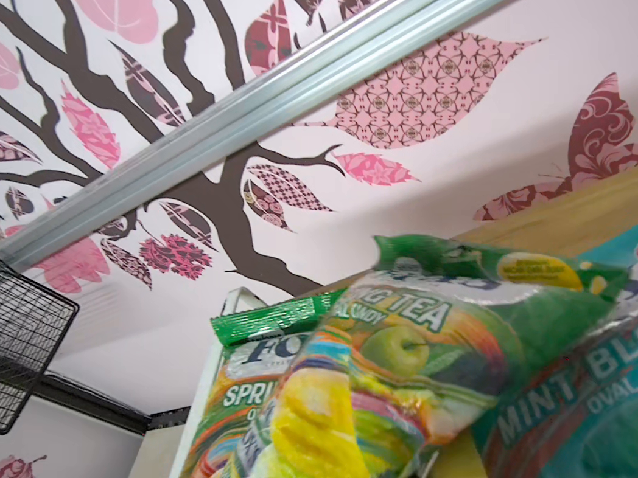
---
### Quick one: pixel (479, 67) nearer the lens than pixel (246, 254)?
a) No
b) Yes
b) Yes

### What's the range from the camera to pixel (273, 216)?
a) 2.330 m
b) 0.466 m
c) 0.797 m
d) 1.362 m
b) 0.466 m

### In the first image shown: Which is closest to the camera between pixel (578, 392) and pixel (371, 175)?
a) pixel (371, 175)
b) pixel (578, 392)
b) pixel (578, 392)

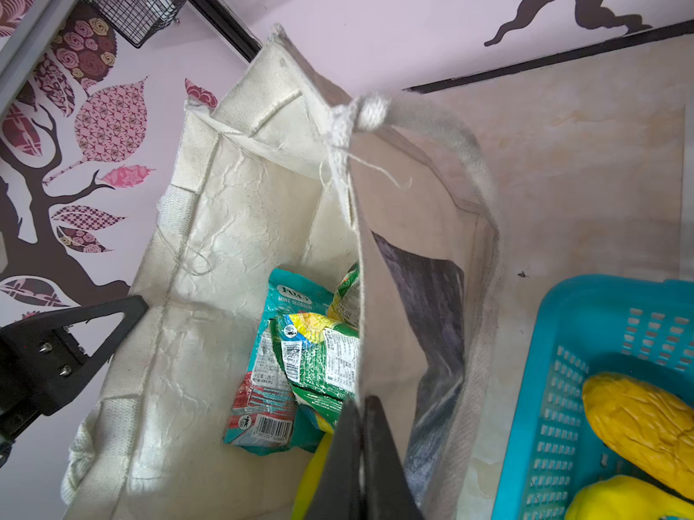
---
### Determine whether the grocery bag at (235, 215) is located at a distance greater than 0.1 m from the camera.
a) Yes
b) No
a) Yes

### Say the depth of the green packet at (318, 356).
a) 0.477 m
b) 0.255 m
b) 0.255 m

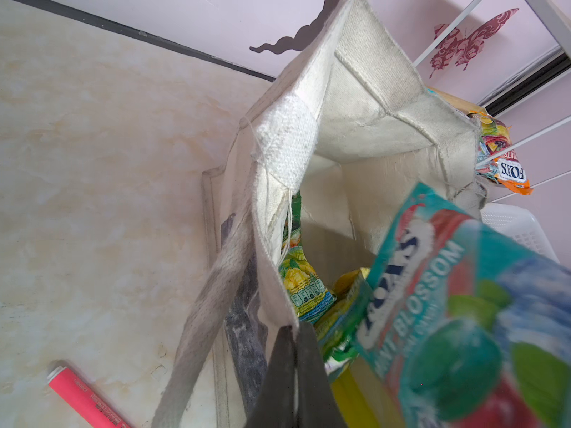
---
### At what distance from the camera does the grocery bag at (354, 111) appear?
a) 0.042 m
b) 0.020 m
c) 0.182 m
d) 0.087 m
c) 0.182 m

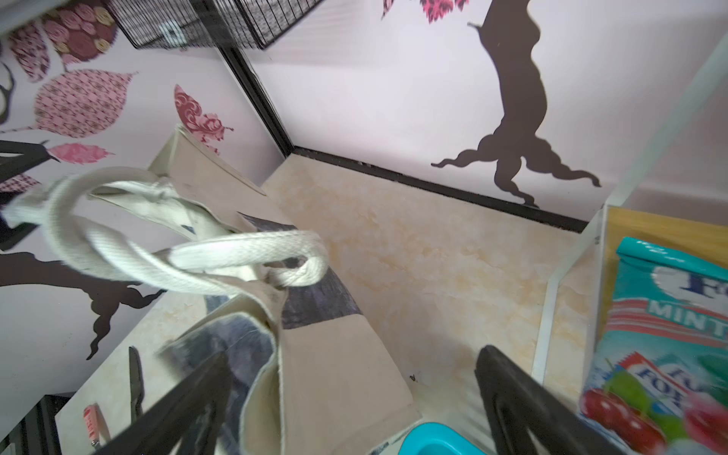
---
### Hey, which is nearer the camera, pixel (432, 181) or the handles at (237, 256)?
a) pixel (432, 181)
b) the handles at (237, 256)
b) the handles at (237, 256)

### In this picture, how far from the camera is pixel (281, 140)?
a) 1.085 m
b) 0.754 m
b) 0.754 m

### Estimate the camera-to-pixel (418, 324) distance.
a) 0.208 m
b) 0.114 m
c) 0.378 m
c) 0.378 m

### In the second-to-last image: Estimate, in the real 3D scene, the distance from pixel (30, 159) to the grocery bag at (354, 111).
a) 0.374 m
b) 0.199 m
a) 0.374 m

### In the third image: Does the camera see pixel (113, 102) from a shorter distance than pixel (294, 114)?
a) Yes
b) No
b) No

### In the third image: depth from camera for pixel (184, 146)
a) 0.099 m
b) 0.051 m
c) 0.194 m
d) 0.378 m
d) 0.378 m

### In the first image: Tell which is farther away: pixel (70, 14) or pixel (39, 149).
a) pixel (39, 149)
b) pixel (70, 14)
a) pixel (39, 149)

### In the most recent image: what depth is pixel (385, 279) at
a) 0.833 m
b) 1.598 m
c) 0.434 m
c) 0.434 m

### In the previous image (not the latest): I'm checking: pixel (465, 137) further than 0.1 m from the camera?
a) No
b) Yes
b) Yes

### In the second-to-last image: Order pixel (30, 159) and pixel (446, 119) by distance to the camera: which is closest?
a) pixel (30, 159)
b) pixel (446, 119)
b) pixel (446, 119)

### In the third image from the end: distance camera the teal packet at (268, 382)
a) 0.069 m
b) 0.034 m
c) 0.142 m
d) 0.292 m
d) 0.292 m

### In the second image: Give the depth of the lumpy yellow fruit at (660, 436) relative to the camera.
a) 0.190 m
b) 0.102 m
a) 0.190 m

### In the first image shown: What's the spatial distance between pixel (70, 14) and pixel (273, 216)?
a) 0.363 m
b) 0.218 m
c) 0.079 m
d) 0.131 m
b) 0.218 m

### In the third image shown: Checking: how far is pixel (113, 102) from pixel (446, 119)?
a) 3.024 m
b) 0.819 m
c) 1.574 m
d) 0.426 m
d) 0.426 m

